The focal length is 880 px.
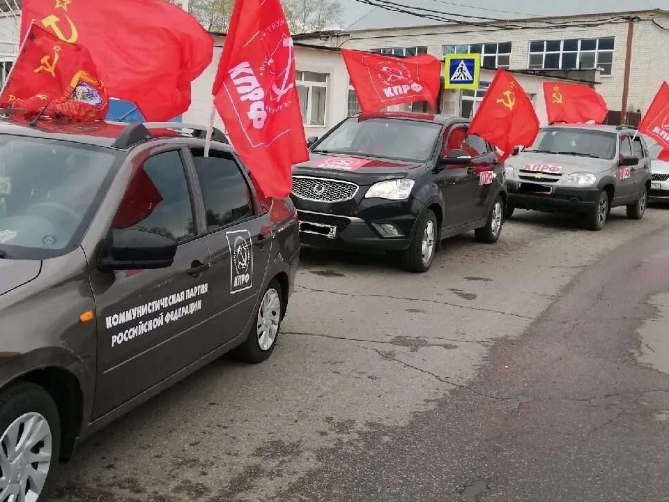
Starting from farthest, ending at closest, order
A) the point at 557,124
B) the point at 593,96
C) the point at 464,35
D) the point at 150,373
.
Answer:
the point at 464,35
the point at 593,96
the point at 557,124
the point at 150,373

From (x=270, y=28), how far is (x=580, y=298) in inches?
202

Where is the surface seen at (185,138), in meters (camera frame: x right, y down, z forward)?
(-0.86, -0.65, 5.04)

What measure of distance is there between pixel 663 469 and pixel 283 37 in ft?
11.0

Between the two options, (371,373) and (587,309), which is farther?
(587,309)

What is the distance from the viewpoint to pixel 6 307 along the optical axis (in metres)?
3.23

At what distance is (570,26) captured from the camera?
158 feet

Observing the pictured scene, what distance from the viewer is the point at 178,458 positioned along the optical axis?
4390 mm

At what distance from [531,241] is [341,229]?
4860 mm

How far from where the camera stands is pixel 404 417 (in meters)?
5.26

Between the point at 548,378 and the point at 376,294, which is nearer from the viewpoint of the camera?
the point at 548,378

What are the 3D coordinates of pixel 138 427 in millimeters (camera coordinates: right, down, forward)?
(-1059, 948, 4749)

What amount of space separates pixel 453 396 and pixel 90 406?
267cm

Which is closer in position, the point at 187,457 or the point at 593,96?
the point at 187,457

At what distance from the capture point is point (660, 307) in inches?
353

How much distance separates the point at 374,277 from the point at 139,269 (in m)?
5.79

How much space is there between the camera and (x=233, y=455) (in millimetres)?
4492

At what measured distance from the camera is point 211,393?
538 cm

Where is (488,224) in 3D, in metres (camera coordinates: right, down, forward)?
(2.15, -0.37, 12.50)

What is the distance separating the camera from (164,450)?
4483mm

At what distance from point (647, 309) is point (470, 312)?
6.36ft

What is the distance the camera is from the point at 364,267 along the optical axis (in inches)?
399

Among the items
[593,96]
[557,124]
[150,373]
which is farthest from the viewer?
[593,96]
